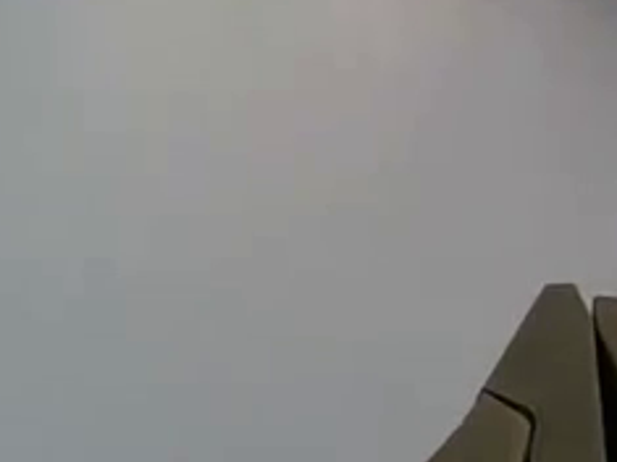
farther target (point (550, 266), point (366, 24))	point (366, 24)
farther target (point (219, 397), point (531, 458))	point (219, 397)
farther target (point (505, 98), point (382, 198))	point (505, 98)
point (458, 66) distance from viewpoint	17.4 in
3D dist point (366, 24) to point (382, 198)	6.0 in
